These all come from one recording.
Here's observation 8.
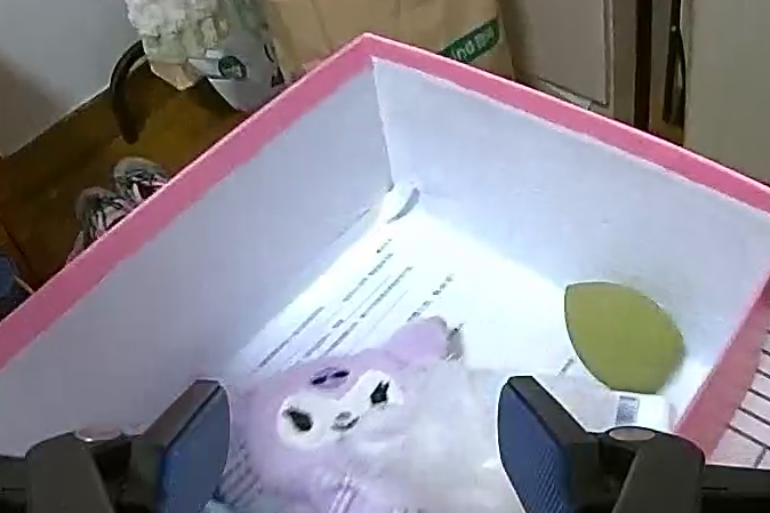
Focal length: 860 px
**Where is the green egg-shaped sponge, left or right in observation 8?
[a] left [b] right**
[b] right

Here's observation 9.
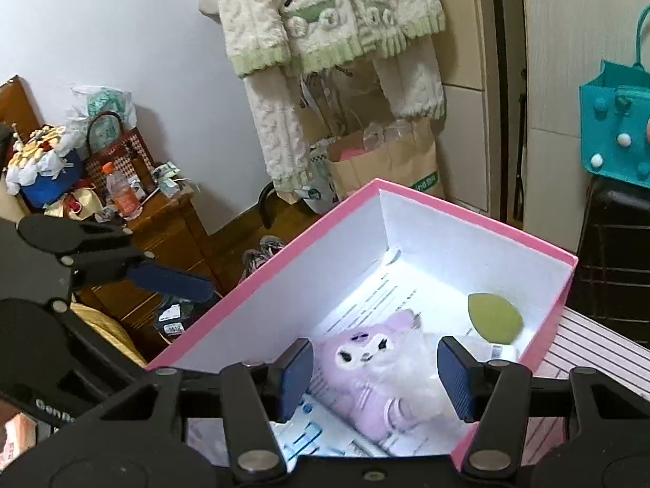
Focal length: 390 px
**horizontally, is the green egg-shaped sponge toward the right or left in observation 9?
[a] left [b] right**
[b] right

